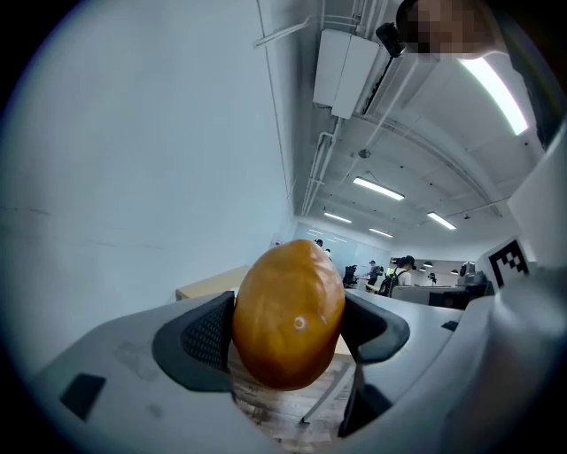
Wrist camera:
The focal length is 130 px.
Is the spot at pixel (189, 198) further back in the scene than the spot at pixel (236, 254)? Return a boolean.
false
Is the spot at pixel (234, 243) further back in the scene than the spot at pixel (186, 186)? Return a boolean.
true
Is the spot at pixel (387, 176) further back in the scene than the spot at pixel (253, 207)? Return a boolean.
true
I'm wondering how far the spot at pixel (189, 198) is from the spot at pixel (236, 254). Roughly is fine.
approximately 0.78 m
Depth estimate for the spot at pixel (183, 247), please. Roughly is fine.
approximately 0.51 m
If I drew a straight line from the spot at pixel (183, 247) to the spot at pixel (253, 207), how long would it be? Roughly is fine.
approximately 0.77 m
